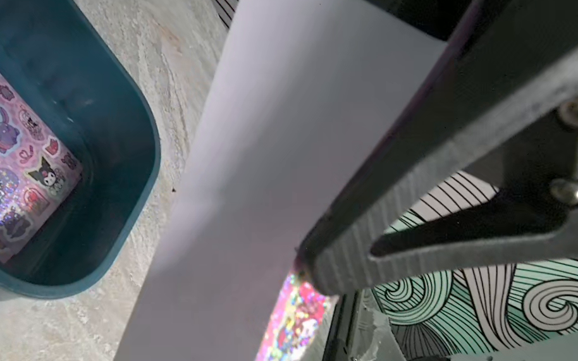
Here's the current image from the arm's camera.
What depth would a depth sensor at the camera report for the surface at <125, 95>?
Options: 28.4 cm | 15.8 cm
28.4 cm
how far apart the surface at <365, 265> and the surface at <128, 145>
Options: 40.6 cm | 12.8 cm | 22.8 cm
22.8 cm
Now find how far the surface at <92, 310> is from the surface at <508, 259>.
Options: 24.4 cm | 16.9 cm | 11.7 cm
24.4 cm
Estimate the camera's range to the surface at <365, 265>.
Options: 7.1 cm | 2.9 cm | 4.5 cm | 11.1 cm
11.1 cm
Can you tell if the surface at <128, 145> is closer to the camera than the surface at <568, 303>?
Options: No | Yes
Yes
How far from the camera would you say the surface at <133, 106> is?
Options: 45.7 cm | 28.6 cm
28.6 cm
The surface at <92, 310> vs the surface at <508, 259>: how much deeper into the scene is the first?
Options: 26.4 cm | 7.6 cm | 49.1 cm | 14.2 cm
14.2 cm
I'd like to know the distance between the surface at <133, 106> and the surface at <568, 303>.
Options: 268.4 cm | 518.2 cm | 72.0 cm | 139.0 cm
72.0 cm
